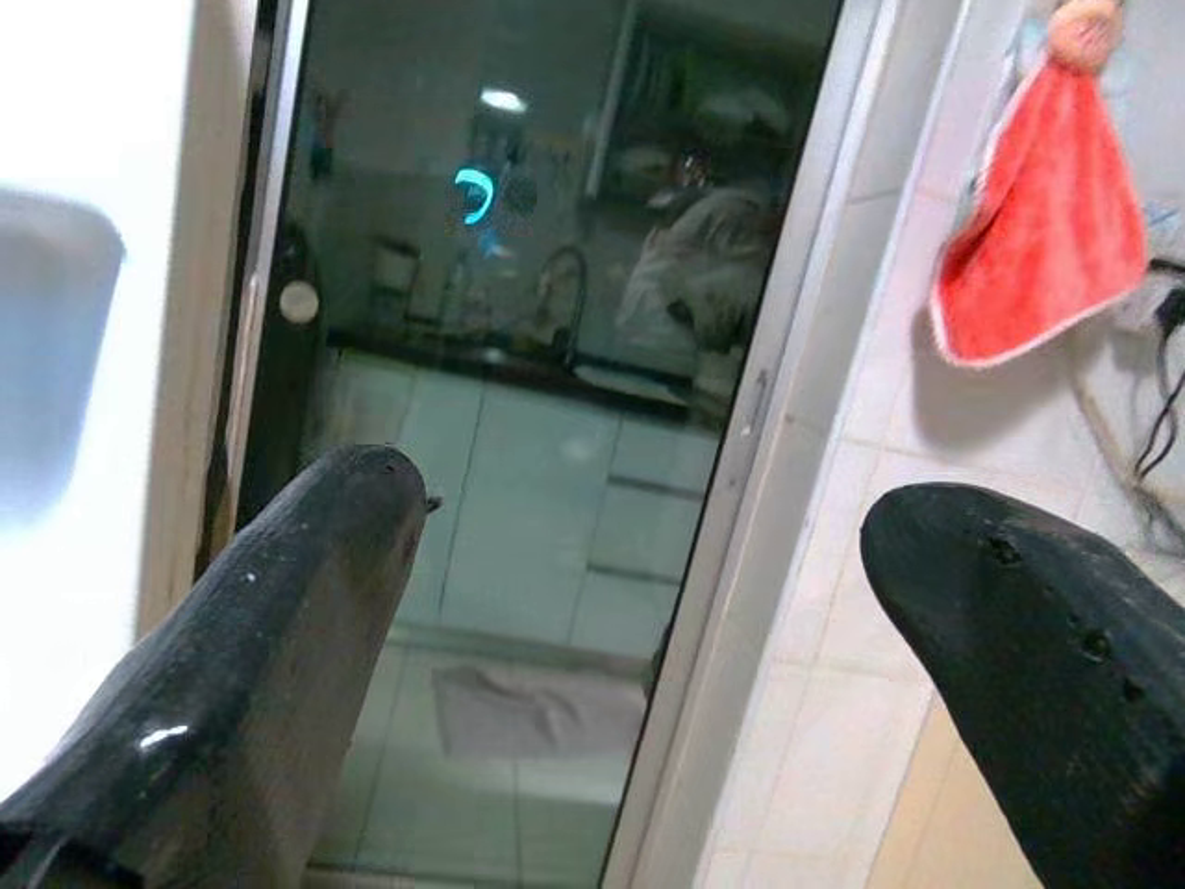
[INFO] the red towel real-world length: 24 cm
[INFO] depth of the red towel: 70 cm
